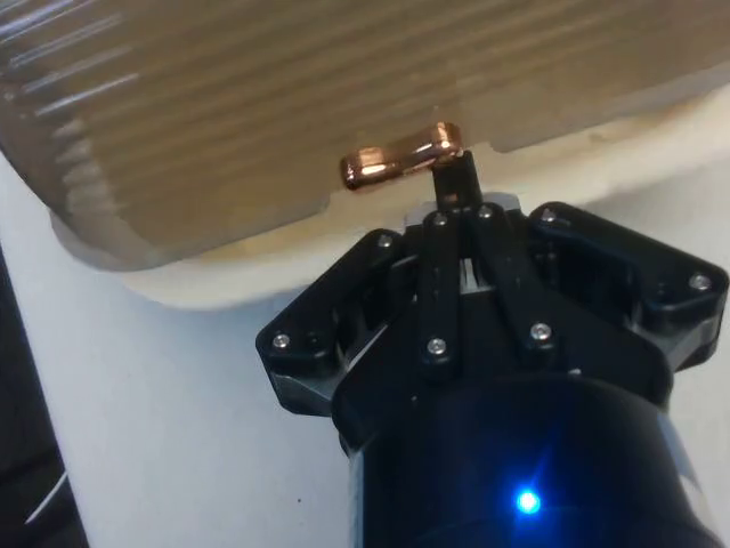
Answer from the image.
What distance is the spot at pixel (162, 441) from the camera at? 20.4 inches
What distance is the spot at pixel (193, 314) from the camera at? 19.8 inches
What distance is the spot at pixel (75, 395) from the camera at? 20.8 inches
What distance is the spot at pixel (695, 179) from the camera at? 16.6 inches
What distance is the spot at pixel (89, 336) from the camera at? 20.5 inches
